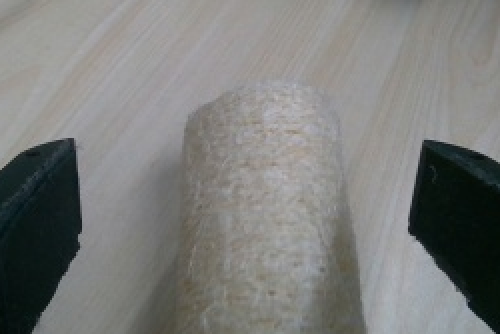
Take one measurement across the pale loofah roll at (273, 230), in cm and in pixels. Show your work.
Physical size: about 4.3 cm
Edge pixels: (183, 230), (351, 230)
Size in the image = 351 - 183 = 168 px
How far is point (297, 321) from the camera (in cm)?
9.2
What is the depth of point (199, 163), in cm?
12.0
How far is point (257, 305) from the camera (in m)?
0.094
